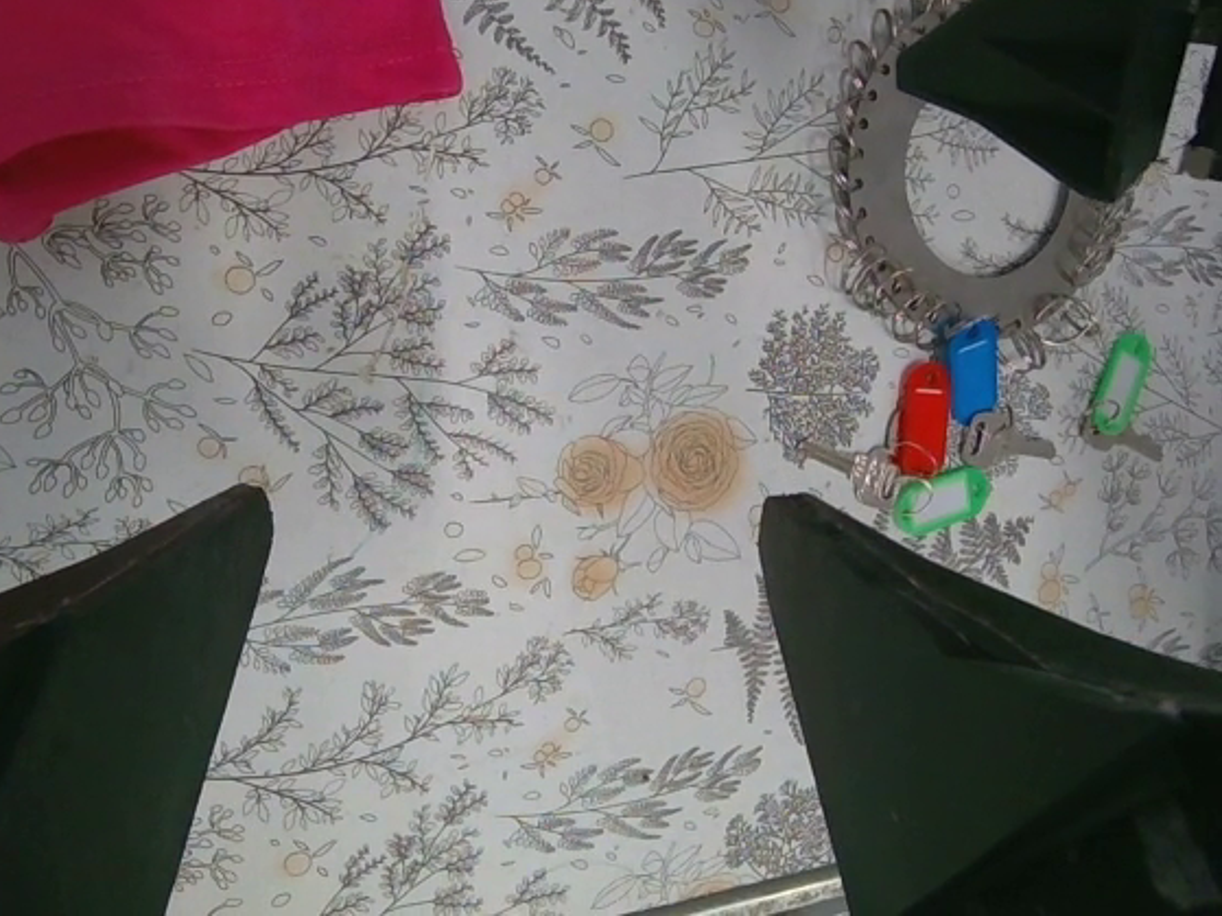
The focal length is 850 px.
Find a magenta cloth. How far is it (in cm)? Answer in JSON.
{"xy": [53, 40], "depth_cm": 22.2}
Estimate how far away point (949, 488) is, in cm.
35.9
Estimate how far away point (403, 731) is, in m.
0.302
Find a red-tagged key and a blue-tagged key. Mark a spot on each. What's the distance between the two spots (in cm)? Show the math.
Red-tagged key: at (923, 423), depth ≈ 34.9 cm
Blue-tagged key: at (971, 357), depth ≈ 34.9 cm
Offset in the image plane ≈ 3.4 cm
Depth offset = 34.9 − 34.9 = 0.0 cm
Straight-line distance = √(offset in the image plane² + depth offset²) = √(3.4² + 0.0²) = 3.4 cm
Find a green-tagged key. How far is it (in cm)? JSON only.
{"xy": [932, 506], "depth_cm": 35.7}
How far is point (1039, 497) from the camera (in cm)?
37.8
